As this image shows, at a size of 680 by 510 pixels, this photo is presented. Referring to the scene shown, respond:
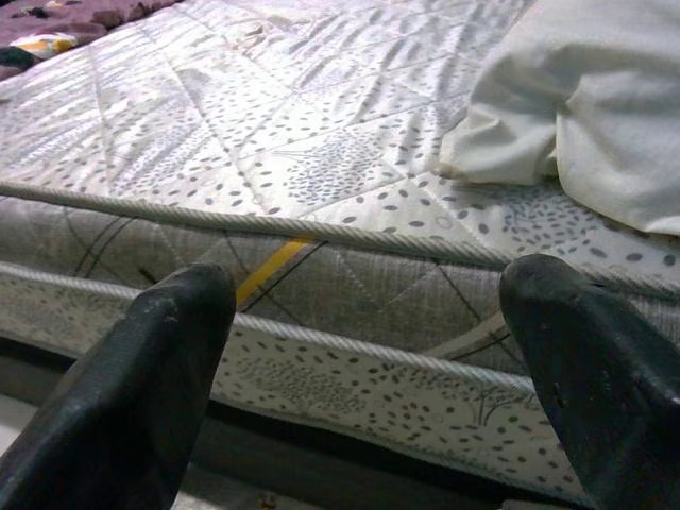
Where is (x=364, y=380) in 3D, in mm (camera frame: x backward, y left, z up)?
(-298, -15, -87)

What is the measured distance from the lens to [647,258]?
222 mm

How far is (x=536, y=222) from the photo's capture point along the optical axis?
253 millimetres

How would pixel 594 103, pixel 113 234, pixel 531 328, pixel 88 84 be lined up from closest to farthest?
pixel 531 328 < pixel 594 103 < pixel 113 234 < pixel 88 84

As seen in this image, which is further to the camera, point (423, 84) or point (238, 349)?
point (423, 84)

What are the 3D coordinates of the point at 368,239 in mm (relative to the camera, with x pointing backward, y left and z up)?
(-257, -15, 9)

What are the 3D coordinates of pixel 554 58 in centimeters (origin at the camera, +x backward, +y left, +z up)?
(-24.7, -12.1, 11.2)

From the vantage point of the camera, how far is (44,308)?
0.395m

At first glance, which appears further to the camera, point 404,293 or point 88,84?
point 88,84

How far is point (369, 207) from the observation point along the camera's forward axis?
0.916 feet

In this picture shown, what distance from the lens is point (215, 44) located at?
0.639m

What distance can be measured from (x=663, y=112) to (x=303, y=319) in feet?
0.735

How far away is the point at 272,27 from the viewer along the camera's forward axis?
67.6 centimetres

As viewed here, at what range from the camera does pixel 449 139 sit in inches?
12.44

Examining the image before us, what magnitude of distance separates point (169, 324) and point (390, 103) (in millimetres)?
372

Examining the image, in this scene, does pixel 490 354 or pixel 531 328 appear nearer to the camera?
pixel 531 328

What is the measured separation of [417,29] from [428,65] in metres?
0.149

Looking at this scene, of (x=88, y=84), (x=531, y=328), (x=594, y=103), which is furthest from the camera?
(x=88, y=84)

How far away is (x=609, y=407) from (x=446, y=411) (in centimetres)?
24.6

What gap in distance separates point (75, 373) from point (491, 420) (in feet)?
0.901

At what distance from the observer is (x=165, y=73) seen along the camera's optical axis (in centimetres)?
54.9

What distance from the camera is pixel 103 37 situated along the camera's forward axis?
76.8 centimetres

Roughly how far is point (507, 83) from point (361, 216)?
125mm
